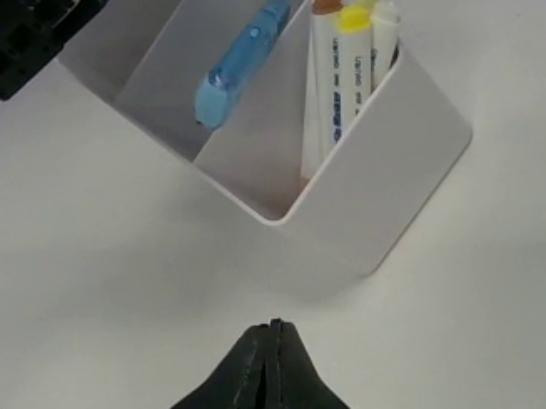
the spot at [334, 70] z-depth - 11 in.
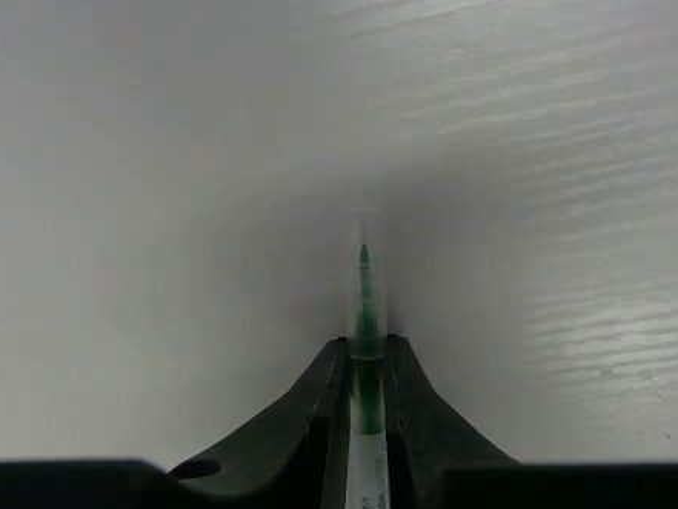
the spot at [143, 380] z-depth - 7 in.
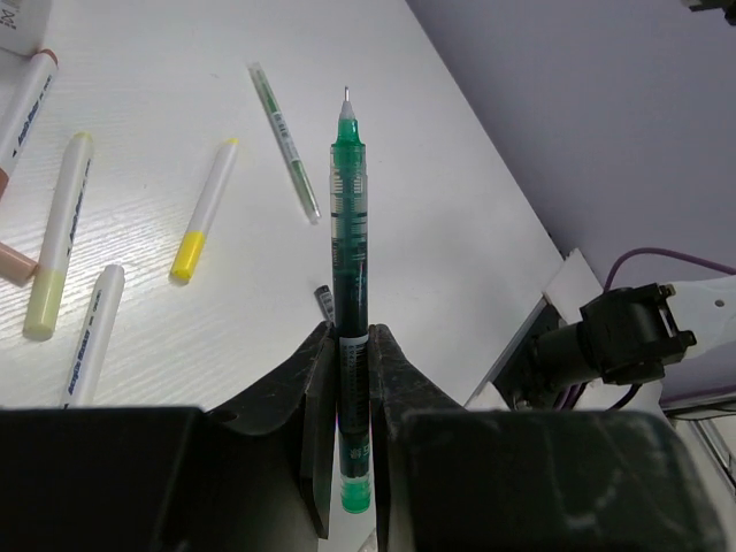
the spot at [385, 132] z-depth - 20 in.
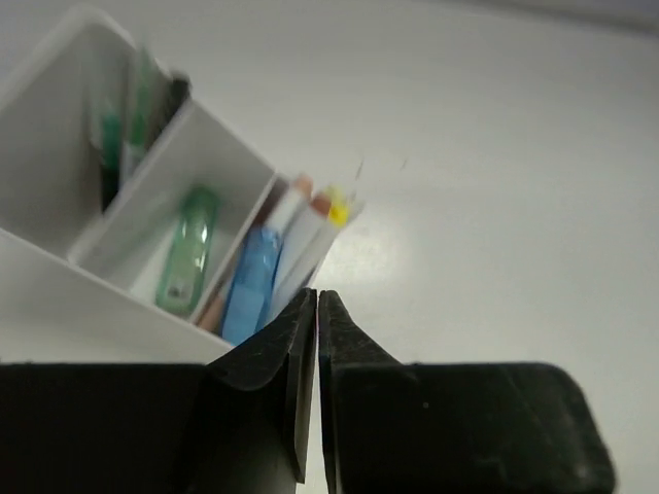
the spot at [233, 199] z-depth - 10 in.
